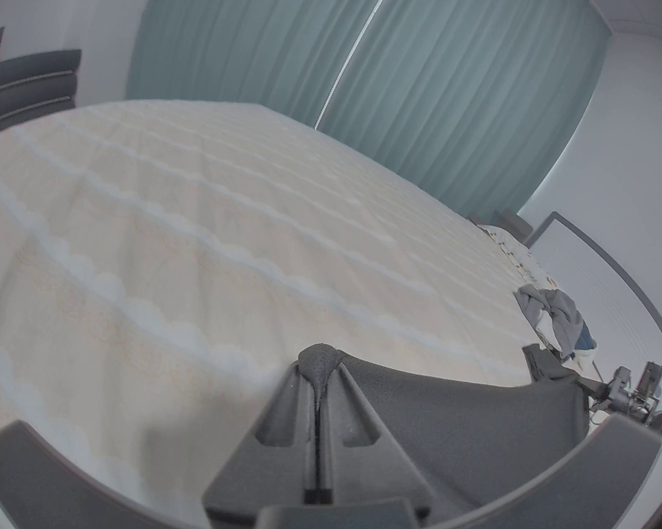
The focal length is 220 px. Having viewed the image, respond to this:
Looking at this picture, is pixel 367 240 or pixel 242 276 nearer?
pixel 242 276

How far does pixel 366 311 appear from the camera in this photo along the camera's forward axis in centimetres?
18.6

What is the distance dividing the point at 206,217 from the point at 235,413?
0.512ft

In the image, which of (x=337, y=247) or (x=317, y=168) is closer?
(x=337, y=247)

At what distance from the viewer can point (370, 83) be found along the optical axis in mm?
1008

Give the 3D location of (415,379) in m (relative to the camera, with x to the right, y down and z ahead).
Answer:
(0.065, 0.088, 0.148)

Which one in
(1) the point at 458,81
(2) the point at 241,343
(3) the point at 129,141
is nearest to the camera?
(2) the point at 241,343

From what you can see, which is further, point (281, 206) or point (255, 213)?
point (281, 206)

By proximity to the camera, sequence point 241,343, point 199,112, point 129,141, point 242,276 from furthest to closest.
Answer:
1. point 199,112
2. point 129,141
3. point 242,276
4. point 241,343

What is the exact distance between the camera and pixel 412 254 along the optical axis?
32.5cm

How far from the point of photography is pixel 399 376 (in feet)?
0.48

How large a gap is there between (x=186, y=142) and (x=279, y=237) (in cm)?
23.9

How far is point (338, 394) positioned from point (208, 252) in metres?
0.13

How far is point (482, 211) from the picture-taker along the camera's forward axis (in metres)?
1.48

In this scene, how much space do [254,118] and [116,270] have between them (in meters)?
0.70

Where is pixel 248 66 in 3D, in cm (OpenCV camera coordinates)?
(-48.6, -120.7, 94.1)

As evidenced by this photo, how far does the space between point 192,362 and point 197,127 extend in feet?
1.41

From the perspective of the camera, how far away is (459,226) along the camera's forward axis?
2.755 feet

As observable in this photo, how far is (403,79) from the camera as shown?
977 millimetres

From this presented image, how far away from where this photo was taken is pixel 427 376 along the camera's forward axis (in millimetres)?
162

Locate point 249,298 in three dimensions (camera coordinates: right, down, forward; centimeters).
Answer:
(-5.4, 2.3, 13.8)

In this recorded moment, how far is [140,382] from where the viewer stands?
0.07m

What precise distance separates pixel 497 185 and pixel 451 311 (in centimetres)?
167.1
